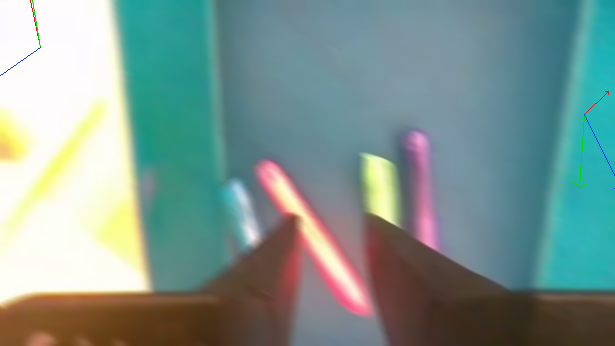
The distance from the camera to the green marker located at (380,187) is 15 centimeters.
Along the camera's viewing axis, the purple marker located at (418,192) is 15 centimeters out.
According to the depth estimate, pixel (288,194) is 15 centimeters from the camera.
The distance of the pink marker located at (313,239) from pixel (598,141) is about 15 centimeters.
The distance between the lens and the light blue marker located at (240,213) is 15 centimeters.
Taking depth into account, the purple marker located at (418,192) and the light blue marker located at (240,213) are 9 centimeters apart.
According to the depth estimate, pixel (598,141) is 15 centimeters from the camera.
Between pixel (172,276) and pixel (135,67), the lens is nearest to pixel (135,67).
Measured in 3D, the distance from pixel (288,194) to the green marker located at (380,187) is 4 centimeters.
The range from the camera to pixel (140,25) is 13 centimeters.
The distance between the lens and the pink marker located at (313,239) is 15 centimeters.
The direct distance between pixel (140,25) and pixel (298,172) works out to 9 centimeters.
